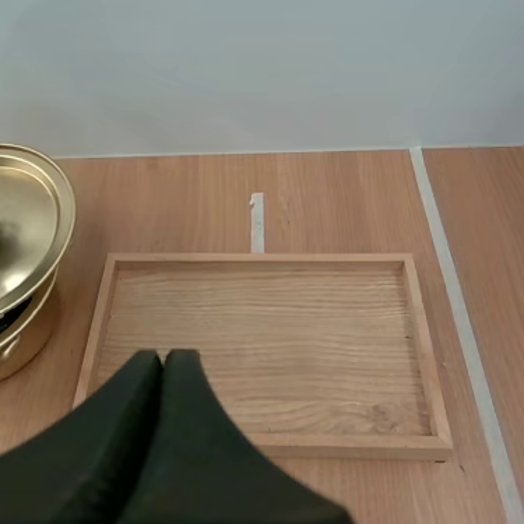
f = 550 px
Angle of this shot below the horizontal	54°
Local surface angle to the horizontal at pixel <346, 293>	0°
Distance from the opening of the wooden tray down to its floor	0.016 m
